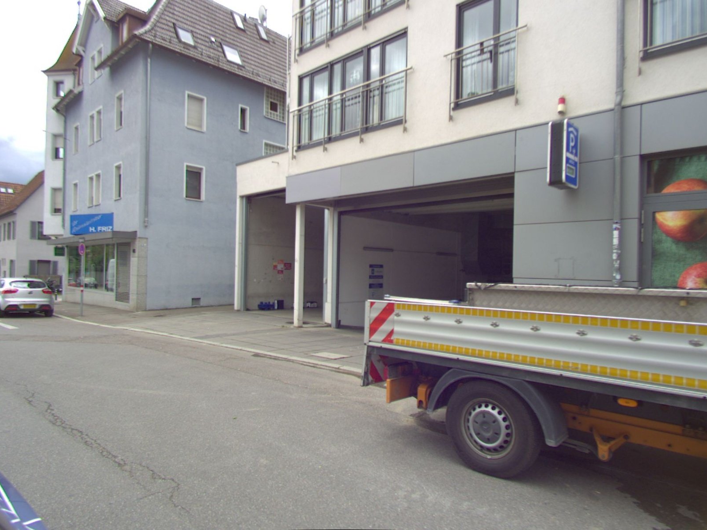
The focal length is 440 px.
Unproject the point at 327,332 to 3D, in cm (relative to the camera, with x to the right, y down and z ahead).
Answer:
(-74, 184, 1236)

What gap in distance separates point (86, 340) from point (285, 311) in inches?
353

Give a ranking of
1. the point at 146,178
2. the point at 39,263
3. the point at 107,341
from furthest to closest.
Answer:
the point at 39,263 > the point at 146,178 > the point at 107,341

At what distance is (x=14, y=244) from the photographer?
35.7 metres

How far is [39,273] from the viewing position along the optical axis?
36.3m

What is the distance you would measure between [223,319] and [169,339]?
13.0 ft

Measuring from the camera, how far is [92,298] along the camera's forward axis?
21224mm

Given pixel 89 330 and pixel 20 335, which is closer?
pixel 20 335

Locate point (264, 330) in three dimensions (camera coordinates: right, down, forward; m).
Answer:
(-2.57, 1.82, 12.56)

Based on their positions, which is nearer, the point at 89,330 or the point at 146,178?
the point at 89,330

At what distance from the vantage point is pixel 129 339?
36.0 feet

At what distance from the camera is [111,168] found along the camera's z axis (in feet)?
65.9

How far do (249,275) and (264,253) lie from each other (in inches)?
45.2

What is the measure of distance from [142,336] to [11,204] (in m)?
42.5

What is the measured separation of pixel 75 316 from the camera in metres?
17.2

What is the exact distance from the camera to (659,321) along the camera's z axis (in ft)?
8.78

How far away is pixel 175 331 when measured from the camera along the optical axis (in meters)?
12.0

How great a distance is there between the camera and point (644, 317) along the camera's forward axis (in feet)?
8.93

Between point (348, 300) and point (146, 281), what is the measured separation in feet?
29.7

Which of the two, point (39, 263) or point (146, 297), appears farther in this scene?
point (39, 263)

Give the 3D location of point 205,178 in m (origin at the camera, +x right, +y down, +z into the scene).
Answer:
(-6.71, -3.81, 19.84)

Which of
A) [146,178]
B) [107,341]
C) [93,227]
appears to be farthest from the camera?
[93,227]

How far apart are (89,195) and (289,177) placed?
43.4 ft
